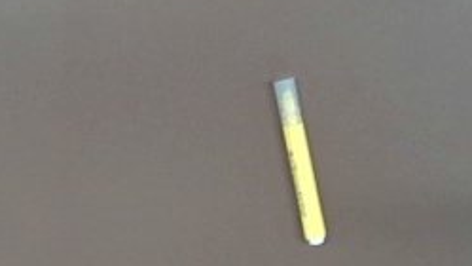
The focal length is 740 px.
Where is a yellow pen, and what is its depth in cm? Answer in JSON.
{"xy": [298, 164], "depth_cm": 57.0}
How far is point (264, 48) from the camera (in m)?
0.552
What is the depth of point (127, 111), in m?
0.570
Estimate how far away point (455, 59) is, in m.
0.546
